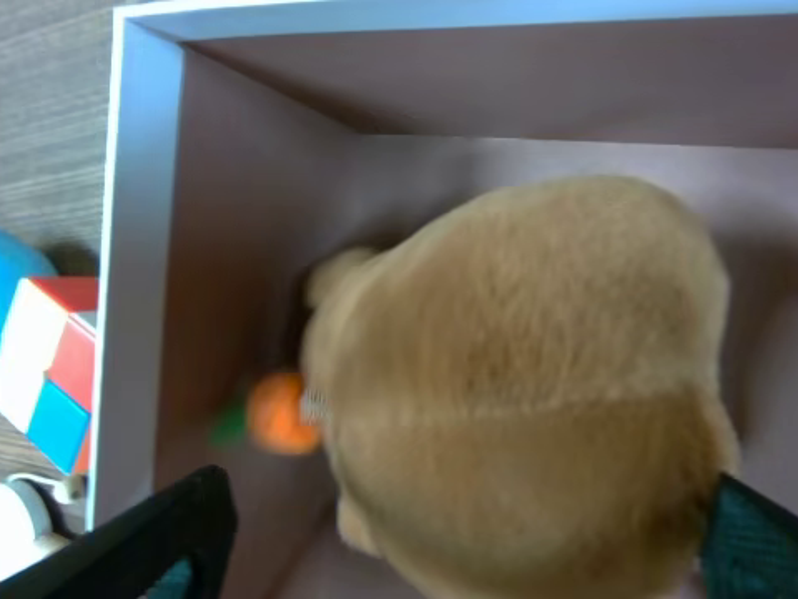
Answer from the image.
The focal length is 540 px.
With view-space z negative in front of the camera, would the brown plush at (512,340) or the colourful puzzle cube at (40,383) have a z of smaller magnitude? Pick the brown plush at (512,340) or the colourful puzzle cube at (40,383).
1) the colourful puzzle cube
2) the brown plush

2

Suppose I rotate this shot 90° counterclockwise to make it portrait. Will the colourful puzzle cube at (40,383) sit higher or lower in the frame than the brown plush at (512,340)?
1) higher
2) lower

2

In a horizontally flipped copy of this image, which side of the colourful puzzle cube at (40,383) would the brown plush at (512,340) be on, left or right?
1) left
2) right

1

